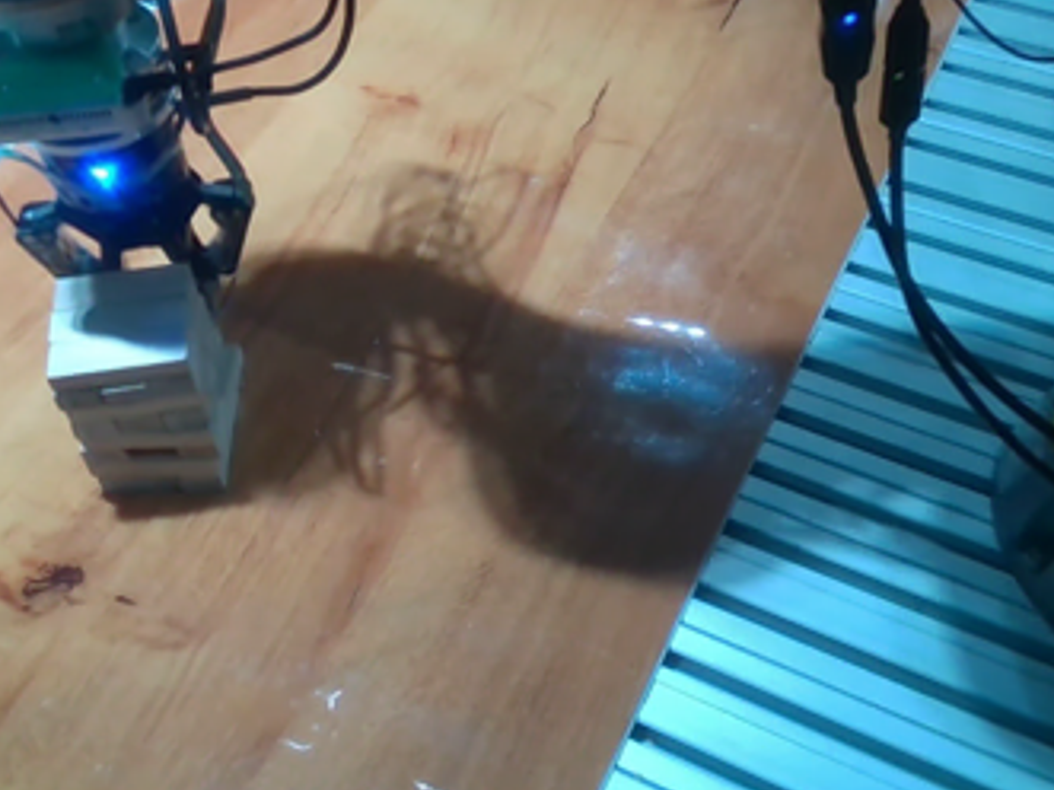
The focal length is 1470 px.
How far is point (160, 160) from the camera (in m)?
0.824
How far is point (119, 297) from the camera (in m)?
0.917
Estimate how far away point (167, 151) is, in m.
0.828
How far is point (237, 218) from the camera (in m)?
0.873
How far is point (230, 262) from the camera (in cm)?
89.9
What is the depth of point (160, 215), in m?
0.860
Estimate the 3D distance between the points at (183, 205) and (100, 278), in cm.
8.5
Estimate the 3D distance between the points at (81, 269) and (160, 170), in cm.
10.9
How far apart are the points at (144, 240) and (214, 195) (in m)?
0.052
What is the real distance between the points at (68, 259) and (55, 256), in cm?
0.8
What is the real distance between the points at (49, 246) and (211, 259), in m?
0.095
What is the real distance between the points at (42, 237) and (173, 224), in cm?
7.6
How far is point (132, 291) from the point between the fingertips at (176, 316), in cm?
3.7
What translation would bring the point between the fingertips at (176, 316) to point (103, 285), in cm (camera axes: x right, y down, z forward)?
-3.6, -2.1, -3.7
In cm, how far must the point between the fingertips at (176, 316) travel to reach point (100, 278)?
6.0
